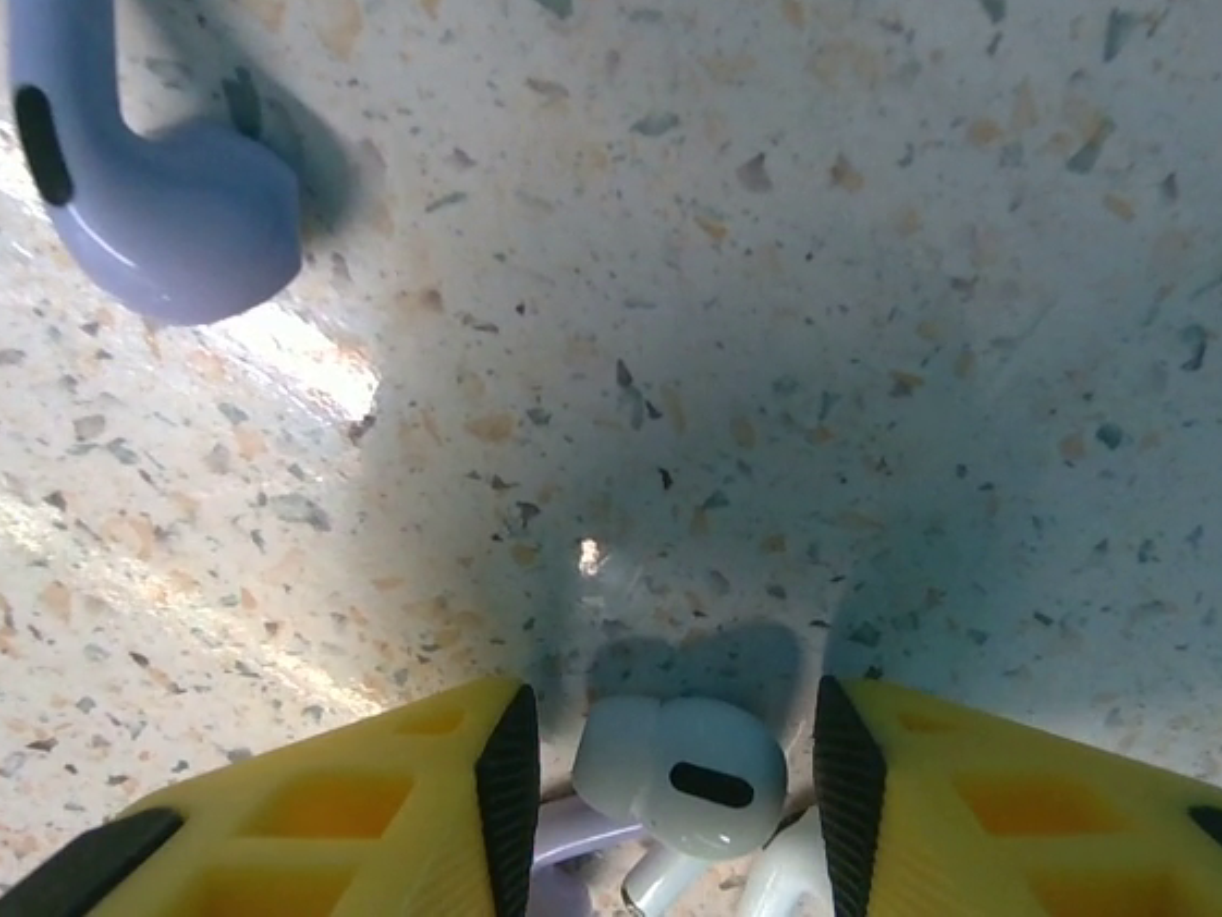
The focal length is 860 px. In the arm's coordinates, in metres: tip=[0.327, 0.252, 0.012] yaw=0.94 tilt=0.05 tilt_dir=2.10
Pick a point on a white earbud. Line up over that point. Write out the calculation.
White earbud: pixel (787, 874)
Going straight down, the gripper lands at: (675, 719)
Offset right in the picture ~ 0.013 m
Offset up in the picture ~ -0.021 m
Picture right, in the arm's axes = (cos(yaw), sin(yaw)) = (cos(0.94), sin(0.94)) = (0.590, 0.808)
Picture up, in the arm's axes = (-sin(yaw), cos(yaw)) = (-0.808, 0.590)
Move = offset right * picture right + offset up * picture up = 0.013 * (0.590, 0.808) + (-0.021) * (-0.808, 0.590) = (0.025, -0.002) m
Target = tip + move = (0.327, 0.252) + (0.025, -0.002) = (0.352, 0.250) m
Distance to move = sqrt(0.025**2 + (-0.002)**2) = 0.025 m
Lined up to begin with (within 0.02 m)? 0.025 >= 0.02, so no
